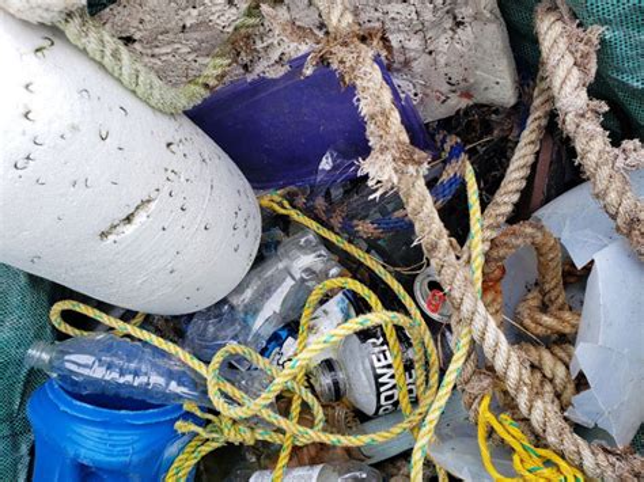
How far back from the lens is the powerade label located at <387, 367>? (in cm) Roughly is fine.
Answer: 106 centimetres or so.
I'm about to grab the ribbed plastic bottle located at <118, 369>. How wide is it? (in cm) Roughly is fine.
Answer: Approximately 5 centimetres.
